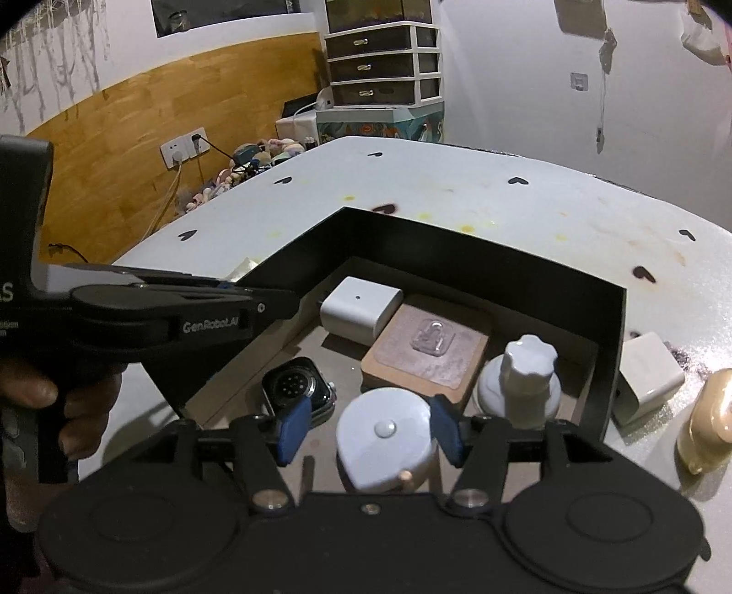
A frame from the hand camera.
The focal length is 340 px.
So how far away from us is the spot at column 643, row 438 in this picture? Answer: about 14.8 centimeters
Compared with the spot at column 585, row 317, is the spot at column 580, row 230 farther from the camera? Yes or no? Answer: yes
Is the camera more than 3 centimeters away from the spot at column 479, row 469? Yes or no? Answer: yes
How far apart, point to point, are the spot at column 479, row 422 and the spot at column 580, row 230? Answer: about 31.8 centimeters
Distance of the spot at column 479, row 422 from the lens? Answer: about 9.1 centimeters
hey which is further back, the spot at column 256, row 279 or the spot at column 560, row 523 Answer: the spot at column 256, row 279
